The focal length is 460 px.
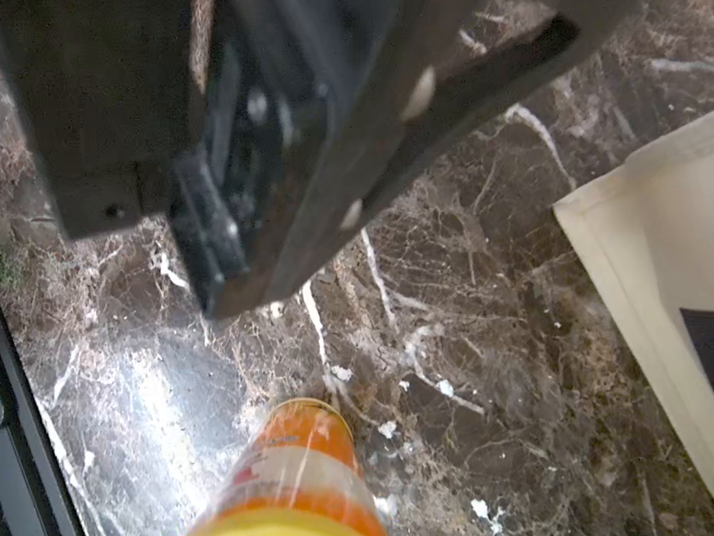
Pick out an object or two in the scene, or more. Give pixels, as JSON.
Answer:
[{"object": "small orange dish soap bottle", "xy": [291, 473]}]

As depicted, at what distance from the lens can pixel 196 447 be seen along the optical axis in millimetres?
252

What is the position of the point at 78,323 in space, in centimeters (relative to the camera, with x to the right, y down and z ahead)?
(-17.3, 3.2, 25.8)

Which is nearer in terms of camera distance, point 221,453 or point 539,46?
point 539,46

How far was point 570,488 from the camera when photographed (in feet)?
0.87

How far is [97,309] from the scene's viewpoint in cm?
26.1

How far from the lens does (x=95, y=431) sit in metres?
0.25

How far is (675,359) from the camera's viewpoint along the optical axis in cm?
27.4

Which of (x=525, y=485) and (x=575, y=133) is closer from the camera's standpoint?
(x=525, y=485)

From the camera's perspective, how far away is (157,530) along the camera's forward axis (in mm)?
242

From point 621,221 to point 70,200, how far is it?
28.5cm

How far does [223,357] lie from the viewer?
26.2 centimetres

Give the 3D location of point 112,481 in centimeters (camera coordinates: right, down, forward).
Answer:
(-14.7, 11.9, 24.4)

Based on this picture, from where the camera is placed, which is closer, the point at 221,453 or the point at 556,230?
the point at 221,453

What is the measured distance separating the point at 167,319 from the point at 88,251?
66 mm

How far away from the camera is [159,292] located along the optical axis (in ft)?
0.87

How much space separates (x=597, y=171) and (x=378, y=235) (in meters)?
0.13

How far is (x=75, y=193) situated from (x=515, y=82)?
7.7 centimetres
